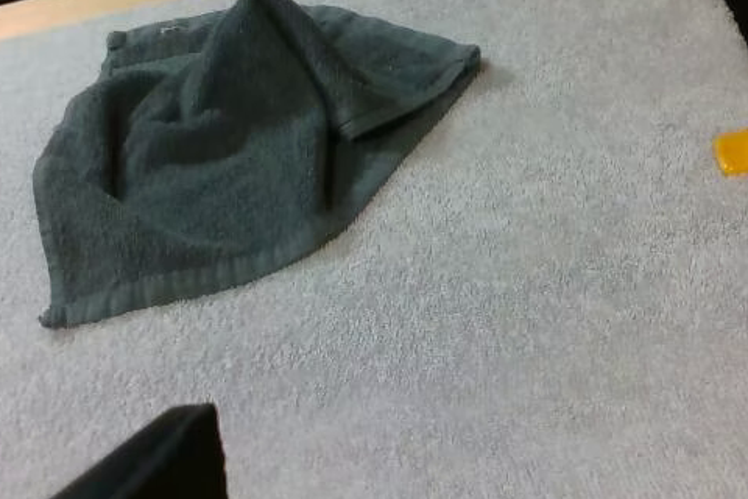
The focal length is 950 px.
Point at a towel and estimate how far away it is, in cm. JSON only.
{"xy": [234, 134], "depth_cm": 54.6}
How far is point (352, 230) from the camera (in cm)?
48.5
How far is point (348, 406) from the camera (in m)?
0.410
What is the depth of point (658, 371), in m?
0.390
